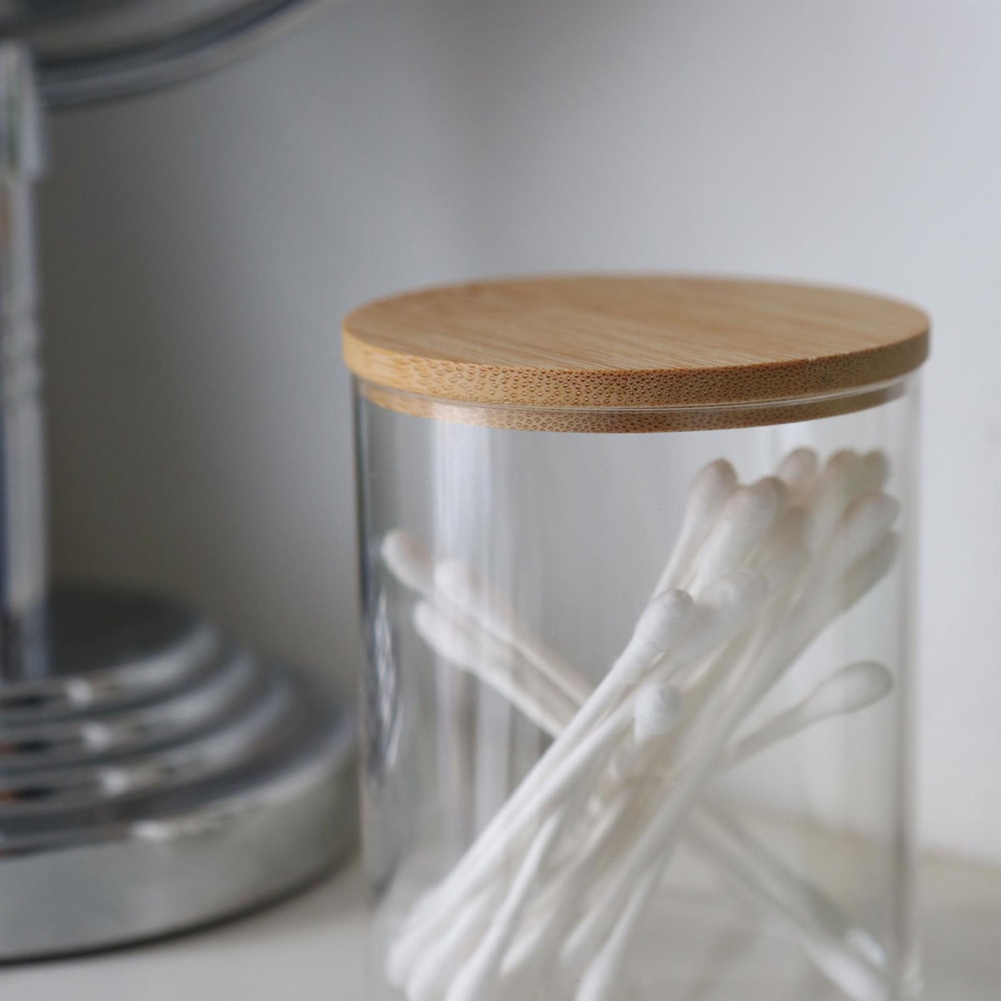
> The cotton swab @ column 816, row 709 is how far from the bamboo lid @ column 632, row 352?
around 2 inches
> Tell me by how much the spot at column 64, row 813 is farther from the camera than the bamboo lid @ column 632, row 352.
around 2 inches
> I want to know how far the spot at column 931, row 181 is from the cotton swab tip @ column 851, row 690.
around 3 inches
